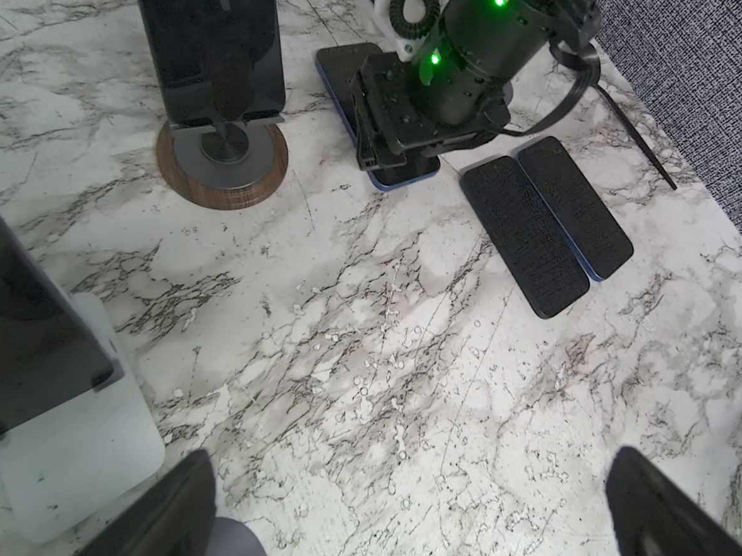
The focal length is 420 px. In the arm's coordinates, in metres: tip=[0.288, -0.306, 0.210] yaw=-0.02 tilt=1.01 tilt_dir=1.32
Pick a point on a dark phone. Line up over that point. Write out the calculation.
Dark phone: at (516, 217)
Where the gripper would land: (291, 478)
Gap right in the picture ≈ 0.181 m
Gap up in the picture ≈ 0.203 m
Picture right, in the arm's axes = (cos(yaw), sin(yaw)) = (cos(-0.02), sin(-0.02)) = (1.000, -0.020)
Picture up, in the arm's axes = (-sin(yaw), cos(yaw)) = (0.020, 1.000)
Move = gap right · picture right + gap up · picture up = 0.181 · (1.000, -0.020) + 0.203 · (0.020, 1.000) = (0.185, 0.199) m
Target = tip + move = (0.288, -0.306) + (0.185, 0.199) = (0.473, -0.107) m
Length of the move = √(0.185² + 0.199²) = 0.272 m
Lined up before moving (within 0.02 m)? 0.272 ≥ 0.02, so no
